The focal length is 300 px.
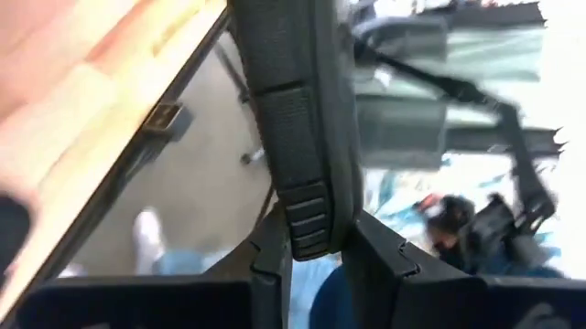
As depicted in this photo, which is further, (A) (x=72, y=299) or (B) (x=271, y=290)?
(B) (x=271, y=290)

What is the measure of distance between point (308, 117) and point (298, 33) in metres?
0.02

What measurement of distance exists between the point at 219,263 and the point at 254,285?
19 mm

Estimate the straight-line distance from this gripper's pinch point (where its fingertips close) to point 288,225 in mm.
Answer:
25

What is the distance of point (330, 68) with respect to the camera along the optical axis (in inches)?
3.10

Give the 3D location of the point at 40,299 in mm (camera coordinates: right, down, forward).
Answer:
(-30, 16, 34)

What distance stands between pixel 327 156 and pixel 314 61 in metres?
0.03

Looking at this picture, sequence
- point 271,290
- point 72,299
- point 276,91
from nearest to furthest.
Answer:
1. point 72,299
2. point 271,290
3. point 276,91

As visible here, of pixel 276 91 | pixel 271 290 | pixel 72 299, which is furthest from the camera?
pixel 276 91

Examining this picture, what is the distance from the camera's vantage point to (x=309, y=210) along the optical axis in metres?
0.09

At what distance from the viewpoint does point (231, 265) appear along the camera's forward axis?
2.47 inches

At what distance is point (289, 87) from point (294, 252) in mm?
50

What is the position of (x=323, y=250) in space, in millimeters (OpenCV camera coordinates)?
(9, 27, 95)

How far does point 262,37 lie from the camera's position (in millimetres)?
75

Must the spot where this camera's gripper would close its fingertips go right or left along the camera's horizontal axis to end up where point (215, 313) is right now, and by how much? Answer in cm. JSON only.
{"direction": "left", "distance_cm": 2.0}

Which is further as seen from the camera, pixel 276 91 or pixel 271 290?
pixel 276 91

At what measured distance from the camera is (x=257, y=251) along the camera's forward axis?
2.71 inches

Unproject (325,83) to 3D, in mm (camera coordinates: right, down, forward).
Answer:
(8, -22, 80)

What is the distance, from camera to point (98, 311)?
1.39 inches

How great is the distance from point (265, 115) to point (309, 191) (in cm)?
2.6

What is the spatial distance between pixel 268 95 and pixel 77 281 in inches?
2.32

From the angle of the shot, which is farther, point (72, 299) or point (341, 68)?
point (341, 68)

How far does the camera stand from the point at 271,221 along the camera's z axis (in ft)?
0.28

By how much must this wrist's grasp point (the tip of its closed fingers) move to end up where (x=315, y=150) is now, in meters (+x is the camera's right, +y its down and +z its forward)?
(-0.004, -0.024, -0.024)

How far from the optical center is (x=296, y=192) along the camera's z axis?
0.293ft

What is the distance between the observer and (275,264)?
0.07 metres
